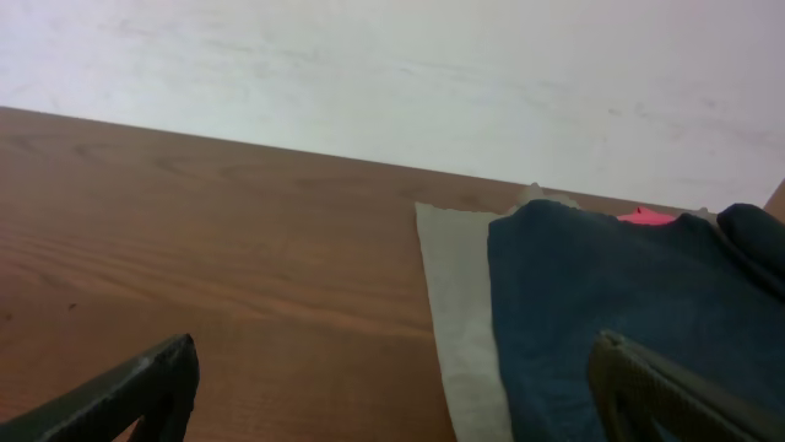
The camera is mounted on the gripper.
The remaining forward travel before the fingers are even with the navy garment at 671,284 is 23.7 cm.
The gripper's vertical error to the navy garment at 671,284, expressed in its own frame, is 13.5 cm down.
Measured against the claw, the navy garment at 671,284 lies right.
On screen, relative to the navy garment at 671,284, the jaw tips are lower.
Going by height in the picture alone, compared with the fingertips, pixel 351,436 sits lower.
